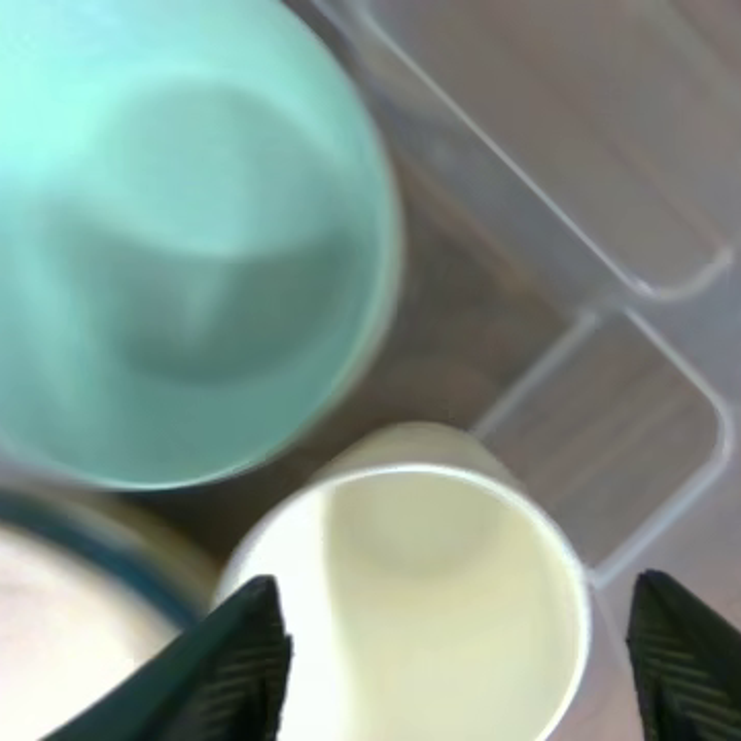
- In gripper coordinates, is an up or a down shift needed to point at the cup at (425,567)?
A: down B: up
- A
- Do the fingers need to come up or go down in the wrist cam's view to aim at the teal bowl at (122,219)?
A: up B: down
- A
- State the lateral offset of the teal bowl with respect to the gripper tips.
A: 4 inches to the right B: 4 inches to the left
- B
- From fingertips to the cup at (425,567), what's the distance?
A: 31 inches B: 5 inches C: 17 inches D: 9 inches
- B
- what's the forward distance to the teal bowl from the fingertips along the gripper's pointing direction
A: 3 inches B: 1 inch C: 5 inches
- C
